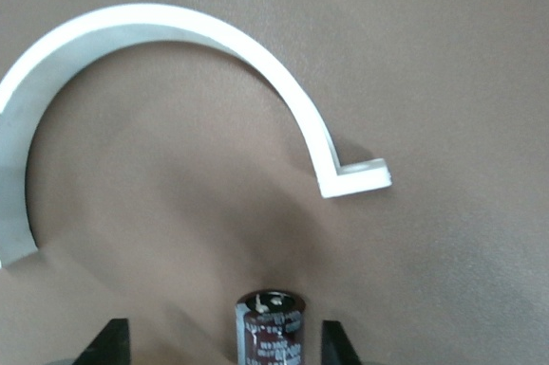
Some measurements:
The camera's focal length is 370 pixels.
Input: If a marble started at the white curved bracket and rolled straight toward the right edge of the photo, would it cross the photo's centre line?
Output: yes
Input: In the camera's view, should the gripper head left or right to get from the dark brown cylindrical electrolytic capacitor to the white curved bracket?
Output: left
